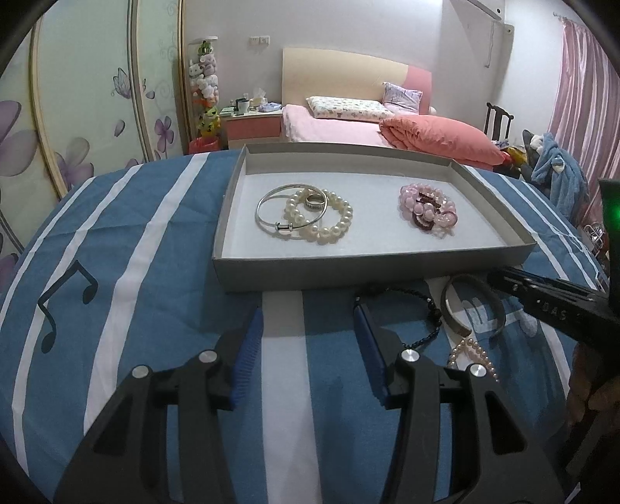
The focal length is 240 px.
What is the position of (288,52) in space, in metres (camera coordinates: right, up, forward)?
(-0.179, 1.687, 1.476)

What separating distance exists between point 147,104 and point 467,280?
169.7cm

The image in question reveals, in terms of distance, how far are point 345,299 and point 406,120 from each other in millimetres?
1370

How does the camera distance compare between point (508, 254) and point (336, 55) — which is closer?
point (508, 254)

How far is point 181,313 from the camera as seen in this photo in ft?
0.483

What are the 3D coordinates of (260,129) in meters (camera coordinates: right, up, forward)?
(-0.387, 0.984, 1.687)

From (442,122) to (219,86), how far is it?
179.8cm

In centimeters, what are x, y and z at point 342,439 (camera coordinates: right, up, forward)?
(1.8, -10.2, 10.0)

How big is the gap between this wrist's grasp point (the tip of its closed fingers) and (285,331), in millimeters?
27

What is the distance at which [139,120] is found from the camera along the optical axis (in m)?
0.974

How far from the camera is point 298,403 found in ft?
0.375

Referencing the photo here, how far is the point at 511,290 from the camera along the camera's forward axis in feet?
0.474

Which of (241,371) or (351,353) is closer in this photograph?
(241,371)

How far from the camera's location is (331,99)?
1733 millimetres

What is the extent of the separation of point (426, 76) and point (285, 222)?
2570 mm

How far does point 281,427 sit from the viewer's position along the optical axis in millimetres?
103

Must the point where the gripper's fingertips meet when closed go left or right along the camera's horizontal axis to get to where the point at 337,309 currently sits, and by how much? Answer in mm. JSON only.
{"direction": "right", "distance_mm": 20}

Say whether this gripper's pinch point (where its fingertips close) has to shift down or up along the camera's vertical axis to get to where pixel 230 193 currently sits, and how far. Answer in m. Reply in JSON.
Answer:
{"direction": "up", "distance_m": 0.088}

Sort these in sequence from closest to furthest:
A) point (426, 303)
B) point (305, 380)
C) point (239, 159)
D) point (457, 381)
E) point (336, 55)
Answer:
1. point (457, 381)
2. point (305, 380)
3. point (426, 303)
4. point (239, 159)
5. point (336, 55)

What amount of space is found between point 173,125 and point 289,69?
1.069 meters

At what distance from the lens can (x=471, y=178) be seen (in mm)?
286

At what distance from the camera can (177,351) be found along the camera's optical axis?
0.128 meters

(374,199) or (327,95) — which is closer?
(374,199)

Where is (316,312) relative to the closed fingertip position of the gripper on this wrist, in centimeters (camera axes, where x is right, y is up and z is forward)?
(0.5, -0.5, 2.8)

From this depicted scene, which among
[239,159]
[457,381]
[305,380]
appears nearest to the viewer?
[457,381]

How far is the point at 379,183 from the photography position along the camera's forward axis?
0.957ft

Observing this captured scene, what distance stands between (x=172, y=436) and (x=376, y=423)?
0.118 meters
